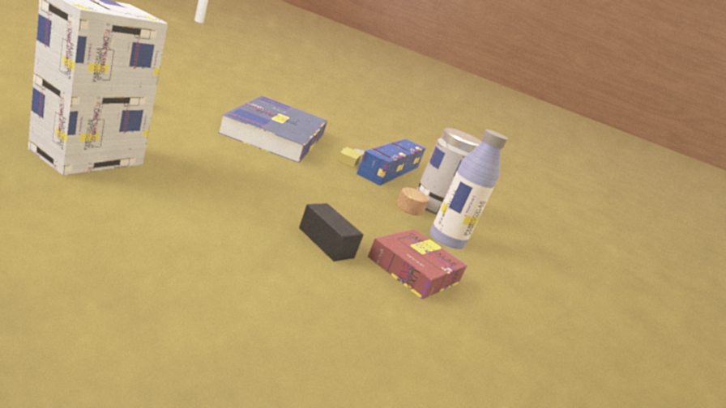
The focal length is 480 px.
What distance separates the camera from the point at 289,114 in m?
0.850

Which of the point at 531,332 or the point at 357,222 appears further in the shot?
the point at 357,222

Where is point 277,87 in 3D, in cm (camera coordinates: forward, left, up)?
(114.5, 20.3, 27.8)

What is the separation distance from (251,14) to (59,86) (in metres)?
2.048

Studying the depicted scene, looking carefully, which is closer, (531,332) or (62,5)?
(62,5)

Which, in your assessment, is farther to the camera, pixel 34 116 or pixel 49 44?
pixel 34 116

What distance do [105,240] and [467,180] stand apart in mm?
411

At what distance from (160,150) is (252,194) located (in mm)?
135

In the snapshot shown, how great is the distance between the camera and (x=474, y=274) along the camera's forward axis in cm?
59.8

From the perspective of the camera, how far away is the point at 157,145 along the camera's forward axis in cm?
62.0

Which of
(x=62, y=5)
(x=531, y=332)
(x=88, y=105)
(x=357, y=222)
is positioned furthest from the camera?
(x=357, y=222)

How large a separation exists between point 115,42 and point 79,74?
0.151 ft

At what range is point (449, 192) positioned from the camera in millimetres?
639

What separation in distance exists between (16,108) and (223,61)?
660 millimetres

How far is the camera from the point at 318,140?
86.7 centimetres

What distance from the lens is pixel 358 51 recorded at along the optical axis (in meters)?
2.494

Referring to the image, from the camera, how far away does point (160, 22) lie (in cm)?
48.9

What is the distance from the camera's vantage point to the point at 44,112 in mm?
474

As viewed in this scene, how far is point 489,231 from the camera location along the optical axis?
2.476 feet

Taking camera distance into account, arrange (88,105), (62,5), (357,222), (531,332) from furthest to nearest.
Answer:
(357,222), (531,332), (88,105), (62,5)

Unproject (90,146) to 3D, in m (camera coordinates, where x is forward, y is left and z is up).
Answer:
(0.490, 0.277, 0.058)

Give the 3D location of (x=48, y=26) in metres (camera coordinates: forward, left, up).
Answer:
(0.446, 0.291, 0.165)

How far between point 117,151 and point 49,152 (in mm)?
61
